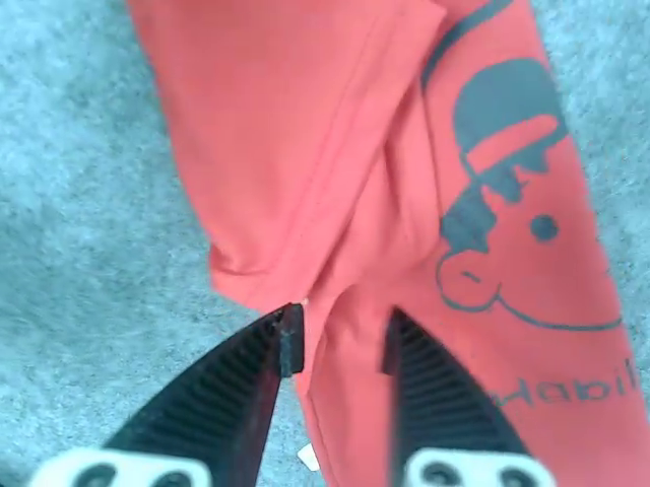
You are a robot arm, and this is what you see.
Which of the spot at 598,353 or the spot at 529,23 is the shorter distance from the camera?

the spot at 529,23

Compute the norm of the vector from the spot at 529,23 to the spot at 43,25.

~15.8 cm

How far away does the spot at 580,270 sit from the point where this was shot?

~17.8 cm

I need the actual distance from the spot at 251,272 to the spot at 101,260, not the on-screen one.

~6.7 cm

